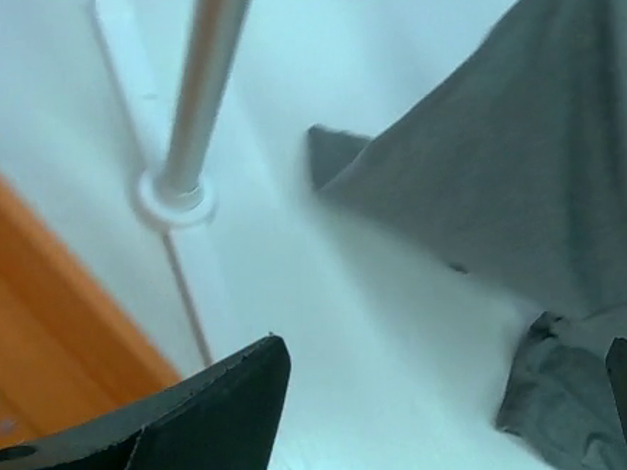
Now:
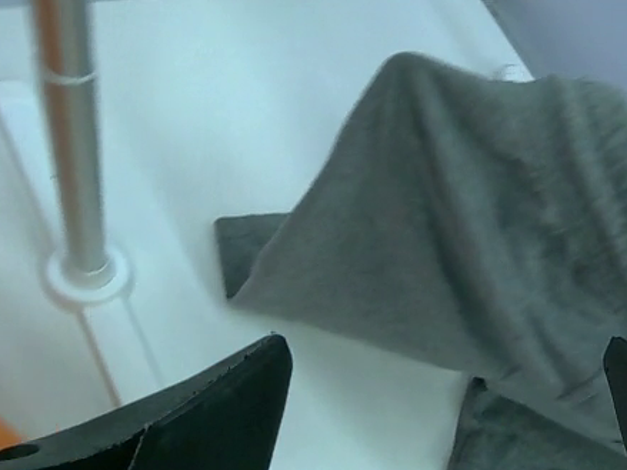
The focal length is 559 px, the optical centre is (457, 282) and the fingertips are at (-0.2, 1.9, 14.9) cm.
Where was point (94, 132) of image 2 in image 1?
[235, 41]
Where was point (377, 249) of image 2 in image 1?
[498, 158]
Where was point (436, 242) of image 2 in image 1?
[567, 158]
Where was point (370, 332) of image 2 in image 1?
[460, 248]
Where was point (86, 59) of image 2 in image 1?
out of view
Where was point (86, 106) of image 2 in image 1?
[237, 12]
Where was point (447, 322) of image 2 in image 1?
[547, 250]
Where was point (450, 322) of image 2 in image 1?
[551, 250]
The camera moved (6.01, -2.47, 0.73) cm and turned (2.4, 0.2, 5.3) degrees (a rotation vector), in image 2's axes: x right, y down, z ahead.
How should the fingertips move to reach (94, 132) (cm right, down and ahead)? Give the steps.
Match in image 1: (235, 41)
Lens distortion: small
Corrected for the turn = (235, 41) rotated by (-2.4, -0.2, -5.3) degrees = (216, 89)
Disparity in x = 216 − 94 = 122 px
Pixels from centre = 216 − 457 = -241 px
Depth = (focal length × move right − pixels from centre × move ahead) ÷ disparity = (559 × 6.01 − (-241) × 0.73) ÷ 122 = (3359.59 − (-175.93)) ÷ 122 = 3535.52 ÷ 122 = 29.0 cm
Right of the camera ≈ -19.1 cm
Down from the camera ≈ -7.9 cm
From the fingertips = (right, down, depth) − fingertips = (-19.1, -7.9, 29.0) − (-0.2, 1.9, 14.9) = (-18.9, -9.8, 14.1) cm
Between the fingers? no
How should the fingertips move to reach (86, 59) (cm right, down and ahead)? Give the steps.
Match in image 1: out of view, so can't triangulate
Estimated depth ≈ 24.3 cm
Right of the camera ≈ -16.4 cm
Down from the camera ≈ -9.8 cm
From the fingertips = (right, down, depth) − fingertips = (-16.4, -9.8, 24.3) − (-0.2, 1.9, 14.9) = (-16.2, -11.7, 9.4) cm
Between the fingers? no
